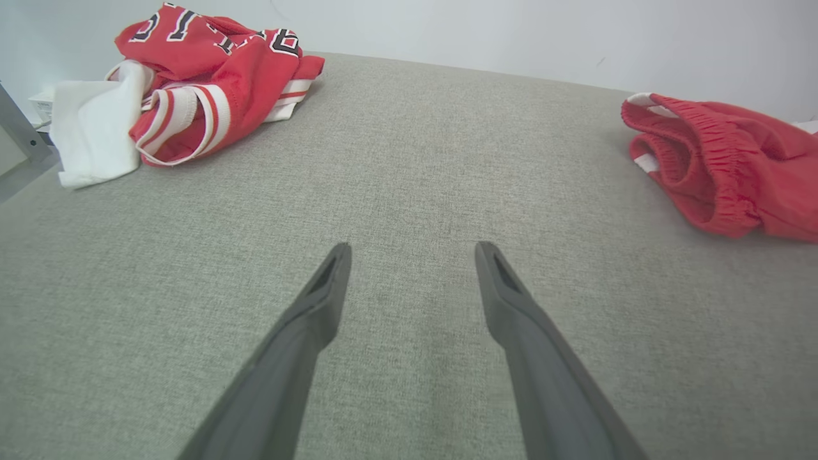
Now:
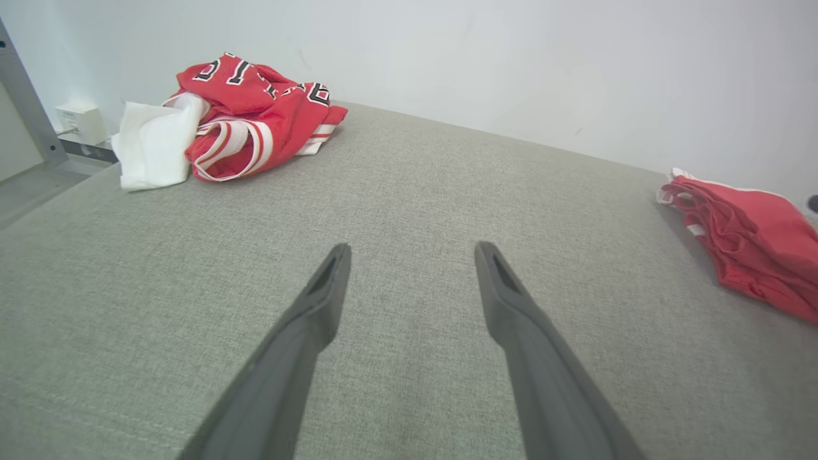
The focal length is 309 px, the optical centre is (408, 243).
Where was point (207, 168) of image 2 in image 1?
[156, 151]
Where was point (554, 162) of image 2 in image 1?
[580, 101]
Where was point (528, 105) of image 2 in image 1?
[542, 36]
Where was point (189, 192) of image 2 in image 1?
[141, 182]
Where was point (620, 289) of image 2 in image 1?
[680, 258]
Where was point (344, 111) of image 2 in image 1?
[320, 61]
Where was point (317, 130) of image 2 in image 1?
[287, 88]
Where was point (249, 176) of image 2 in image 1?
[208, 154]
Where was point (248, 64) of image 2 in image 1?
[194, 14]
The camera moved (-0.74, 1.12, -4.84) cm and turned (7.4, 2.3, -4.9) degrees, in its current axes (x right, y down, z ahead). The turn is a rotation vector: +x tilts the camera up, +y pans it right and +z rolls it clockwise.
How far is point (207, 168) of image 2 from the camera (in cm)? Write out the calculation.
Same point in image 1: (156, 151)
Lens distortion: too large to triangulate
Depth by eye ≈ 24.8 cm
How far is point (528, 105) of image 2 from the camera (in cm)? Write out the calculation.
Same point in image 1: (542, 36)
Lens distortion: small
Without the rotation = (542, 36) rotated by (-7.4, -2.3, 4.9) degrees = (533, 103)
Shift in x = 533 - 528 = 5 px, too small to triangulate
Depth by eye ≈ 60.6 cm
